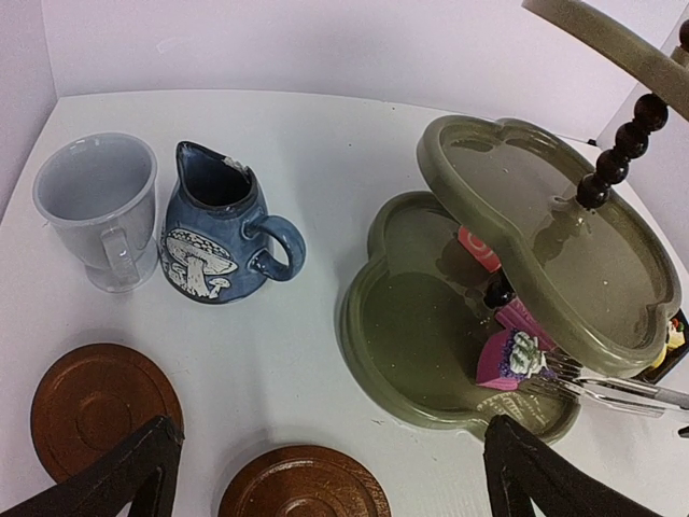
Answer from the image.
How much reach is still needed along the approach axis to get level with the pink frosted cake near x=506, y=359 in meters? 0.133 m or so.
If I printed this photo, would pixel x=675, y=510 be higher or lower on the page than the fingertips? Pixel x=675, y=510 is lower in the photo.
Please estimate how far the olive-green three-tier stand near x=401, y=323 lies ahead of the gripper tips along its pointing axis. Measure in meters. About 0.180 m.
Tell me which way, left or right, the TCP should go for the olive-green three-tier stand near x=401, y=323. My answer: right.
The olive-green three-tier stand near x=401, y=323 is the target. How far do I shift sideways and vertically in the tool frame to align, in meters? It's 0.054 m right and 0.091 m down.
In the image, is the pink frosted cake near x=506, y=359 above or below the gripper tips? In the image, the pink frosted cake near x=506, y=359 is above the gripper tips.
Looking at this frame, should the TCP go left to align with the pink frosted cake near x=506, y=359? nope
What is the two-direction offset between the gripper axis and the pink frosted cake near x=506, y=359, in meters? Move the gripper 0.133 m right and 0.096 m down.
